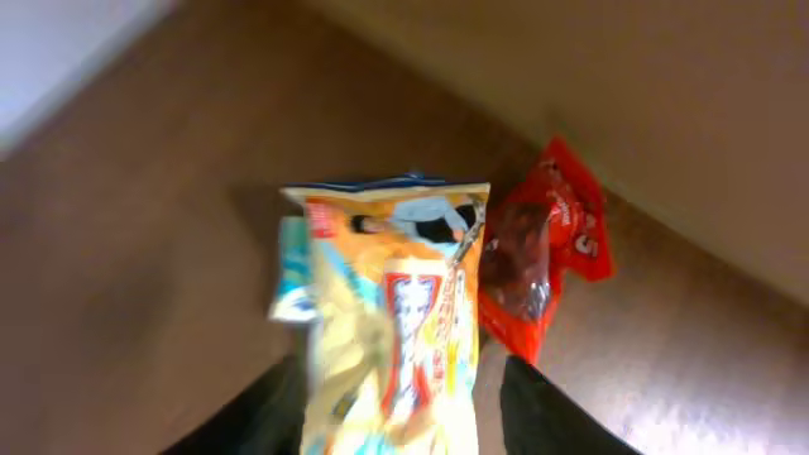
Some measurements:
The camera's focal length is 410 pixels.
(1) Give the straight-line distance between the red packet and the tool tip. Answer "n/a" if you can't see it.
Solution: 21.0 cm
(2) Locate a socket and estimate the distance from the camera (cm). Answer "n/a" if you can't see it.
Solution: n/a
(3) Along the line the hand is pointing, how far ahead of the fingertips does the yellow snack packet lie? Answer "n/a" if you can't see it.
Solution: 11.5 cm
